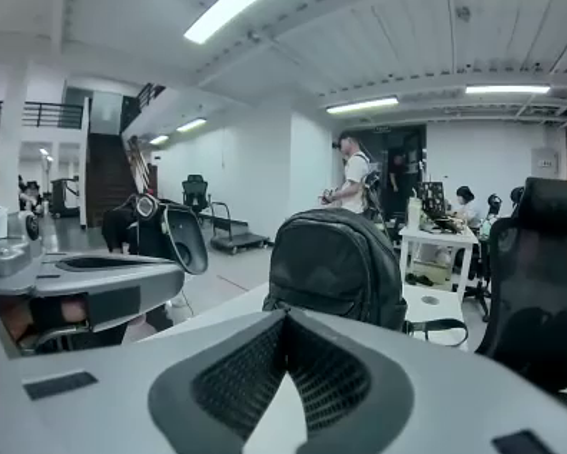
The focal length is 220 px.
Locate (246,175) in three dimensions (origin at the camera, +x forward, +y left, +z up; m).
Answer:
(4.042, 0.705, 0.981)

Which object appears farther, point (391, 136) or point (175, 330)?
point (391, 136)

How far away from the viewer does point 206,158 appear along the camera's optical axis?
4746 mm

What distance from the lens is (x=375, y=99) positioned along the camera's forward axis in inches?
107.47

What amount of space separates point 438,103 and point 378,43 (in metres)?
1.865

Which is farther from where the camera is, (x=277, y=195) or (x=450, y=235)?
(x=277, y=195)

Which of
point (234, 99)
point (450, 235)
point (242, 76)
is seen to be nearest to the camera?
point (450, 235)

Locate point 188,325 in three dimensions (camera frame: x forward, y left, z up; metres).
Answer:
(0.486, 0.229, -0.242)

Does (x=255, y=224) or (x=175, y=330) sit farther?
(x=255, y=224)

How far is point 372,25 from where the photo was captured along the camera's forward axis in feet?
5.267

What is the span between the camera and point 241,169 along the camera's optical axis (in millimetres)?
4128

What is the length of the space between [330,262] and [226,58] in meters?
2.997

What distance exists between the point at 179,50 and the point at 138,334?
10.253 ft

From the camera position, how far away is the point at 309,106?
3.573m

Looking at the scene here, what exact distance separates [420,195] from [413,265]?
121.0cm

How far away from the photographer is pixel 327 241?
0.363 meters

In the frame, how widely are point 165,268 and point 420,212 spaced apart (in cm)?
181.2

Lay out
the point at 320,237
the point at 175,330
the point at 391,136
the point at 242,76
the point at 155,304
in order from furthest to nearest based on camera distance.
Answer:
1. the point at 391,136
2. the point at 242,76
3. the point at 175,330
4. the point at 320,237
5. the point at 155,304

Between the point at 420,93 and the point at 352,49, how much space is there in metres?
1.811

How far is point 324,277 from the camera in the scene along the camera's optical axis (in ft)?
1.175

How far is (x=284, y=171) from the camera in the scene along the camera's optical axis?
3.504m

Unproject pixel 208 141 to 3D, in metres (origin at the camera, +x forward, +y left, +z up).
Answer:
(4.656, 1.765, 1.975)

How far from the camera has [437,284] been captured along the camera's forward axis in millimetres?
2258
